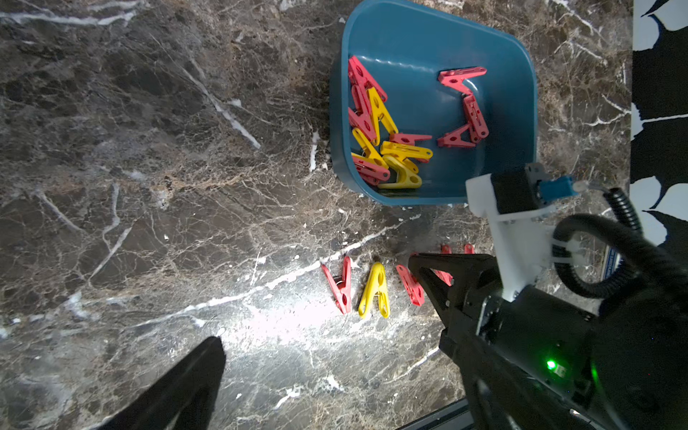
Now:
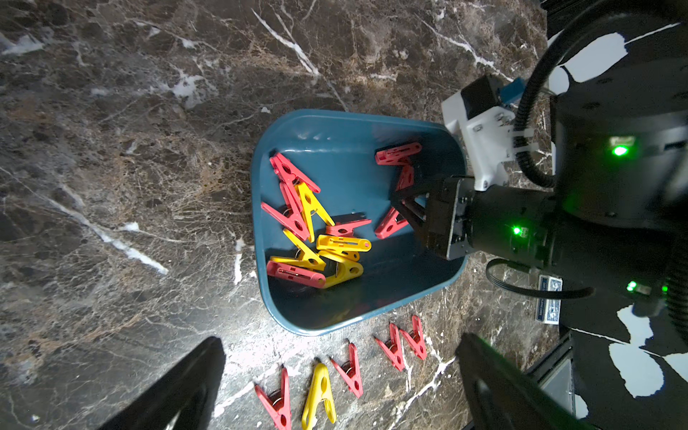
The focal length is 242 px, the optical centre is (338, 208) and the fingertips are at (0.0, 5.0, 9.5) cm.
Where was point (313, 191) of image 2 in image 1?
[381, 97]
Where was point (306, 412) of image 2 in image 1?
[363, 302]
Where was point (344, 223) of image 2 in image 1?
[407, 134]
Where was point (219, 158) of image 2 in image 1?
[303, 57]
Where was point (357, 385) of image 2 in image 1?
[411, 294]
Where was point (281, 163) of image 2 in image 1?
[355, 65]
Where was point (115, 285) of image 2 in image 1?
[223, 147]
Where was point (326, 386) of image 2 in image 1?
[383, 281]
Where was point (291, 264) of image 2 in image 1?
[359, 158]
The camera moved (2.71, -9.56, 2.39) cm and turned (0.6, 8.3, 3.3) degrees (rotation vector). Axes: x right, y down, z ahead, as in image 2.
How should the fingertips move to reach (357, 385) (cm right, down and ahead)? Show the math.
Match in image 1: (411, 294)
Lens distortion: small
Corrected for the turn = (411, 294) rotated by (-0.6, -8.3, -3.3) degrees = (379, 291)
Shift in y = 291 - 385 = -94 px
Pixels from centre = 291 - 208 = 83 px
Depth = (focal length * move down - pixels from centre * move ahead) / shift = (242 * (-9.56) - 83 * 2.39) / (-94) = (-2313.52 - 198.37) / (-94) = -2511.89 / (-94) = 26.7 cm
Right of the camera ~ 2.1 cm
Down from the camera ~ 18.3 cm
Offset = (right, down, depth) - fingertips = (2.1, 18.3, 26.7) - (0.0, 5.0, 9.5) = (2.1, 13.3, 17.2) cm
If I closed now, would that point be between the fingertips? no
